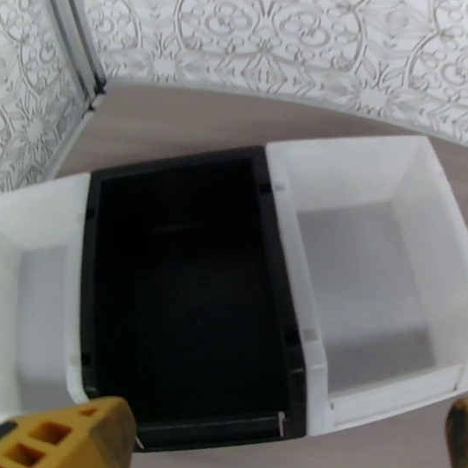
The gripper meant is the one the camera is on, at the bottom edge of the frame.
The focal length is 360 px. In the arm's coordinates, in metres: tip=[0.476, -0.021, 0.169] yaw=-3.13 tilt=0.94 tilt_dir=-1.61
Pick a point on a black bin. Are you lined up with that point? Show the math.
Black bin: pixel (93, 260)
Where the gripper would land, going straight down: (271, 422)
Error right in the picture ≈ -0.106 m
Error up in the picture ≈ 0.082 m
Picture right, in the arm's axes = (cos(yaw), sin(yaw)) = (cos(-3.13), sin(-3.13)) = (-1.000, -0.012)
Picture up, in the arm's axes = (-sin(yaw), cos(yaw)) = (0.012, -1.000)
Move = error right * picture right + error up * picture up = -0.106 * (-1.000, -0.012) + 0.082 * (0.012, -1.000) = (0.107, -0.081) m
Goal = tip + move = (0.476, -0.021) + (0.107, -0.081) = (0.583, -0.102) m
Distance to move = sqrt(0.107^2 + (-0.081)^2) = 0.134 m
Lined up (within 0.02 m)? 0.134 >= 0.02, so no
